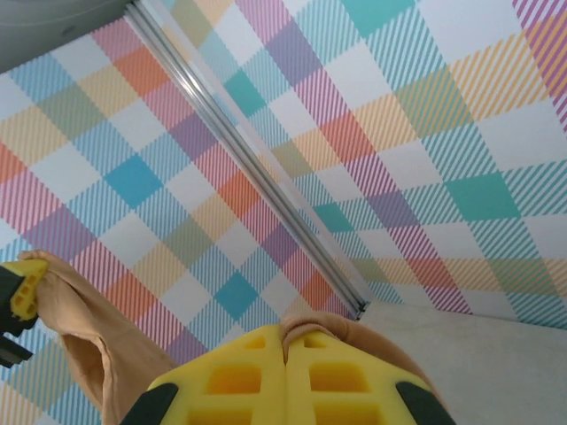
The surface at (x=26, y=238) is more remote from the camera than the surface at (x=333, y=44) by 3.2 in.
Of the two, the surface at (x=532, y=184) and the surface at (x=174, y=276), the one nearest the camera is the surface at (x=532, y=184).
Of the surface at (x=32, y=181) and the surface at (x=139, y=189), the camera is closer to the surface at (x=32, y=181).
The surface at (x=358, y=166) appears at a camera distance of 26.5 in.
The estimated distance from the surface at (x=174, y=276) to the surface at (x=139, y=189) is 7.9 in.
